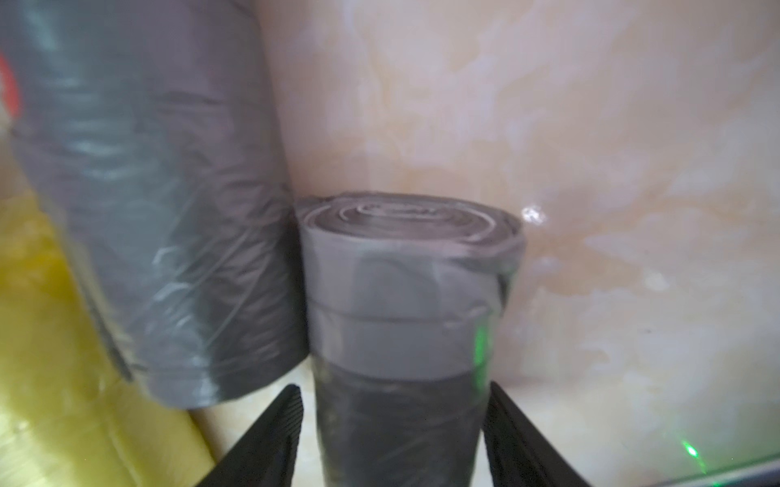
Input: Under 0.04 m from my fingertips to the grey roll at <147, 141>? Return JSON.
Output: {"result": false}
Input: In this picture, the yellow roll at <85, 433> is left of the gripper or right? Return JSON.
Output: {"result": "left"}
